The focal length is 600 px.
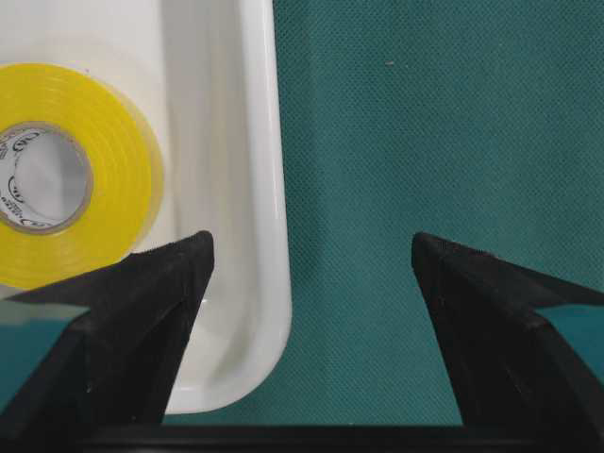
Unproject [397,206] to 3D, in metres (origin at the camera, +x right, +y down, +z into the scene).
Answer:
(0.038, -0.006, 0.217)

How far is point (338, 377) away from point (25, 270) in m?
0.116

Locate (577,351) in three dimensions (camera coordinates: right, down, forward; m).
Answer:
(0.041, 0.019, 0.087)

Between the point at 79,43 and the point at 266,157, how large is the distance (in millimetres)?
89

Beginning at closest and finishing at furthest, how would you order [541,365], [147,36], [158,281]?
[541,365] < [158,281] < [147,36]

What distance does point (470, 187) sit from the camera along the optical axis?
0.707 ft

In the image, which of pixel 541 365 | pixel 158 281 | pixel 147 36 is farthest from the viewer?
pixel 147 36

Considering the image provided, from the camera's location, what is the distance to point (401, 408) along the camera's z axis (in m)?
0.224

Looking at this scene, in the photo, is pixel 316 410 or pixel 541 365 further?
pixel 316 410

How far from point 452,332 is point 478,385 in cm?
1.5

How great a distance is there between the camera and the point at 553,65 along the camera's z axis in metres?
0.210

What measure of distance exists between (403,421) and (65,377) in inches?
6.40

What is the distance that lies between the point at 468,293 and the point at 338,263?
0.102 meters

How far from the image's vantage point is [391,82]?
0.696ft

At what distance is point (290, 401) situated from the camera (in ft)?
0.737

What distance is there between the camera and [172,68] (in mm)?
210

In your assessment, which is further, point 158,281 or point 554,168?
point 554,168

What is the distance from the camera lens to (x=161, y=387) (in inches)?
5.21

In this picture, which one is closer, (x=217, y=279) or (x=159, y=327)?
(x=159, y=327)

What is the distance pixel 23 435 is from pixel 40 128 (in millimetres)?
134

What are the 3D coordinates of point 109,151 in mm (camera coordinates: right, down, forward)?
(-60, -23, 195)

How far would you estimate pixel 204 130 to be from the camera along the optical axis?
212 mm

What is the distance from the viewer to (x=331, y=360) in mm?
223
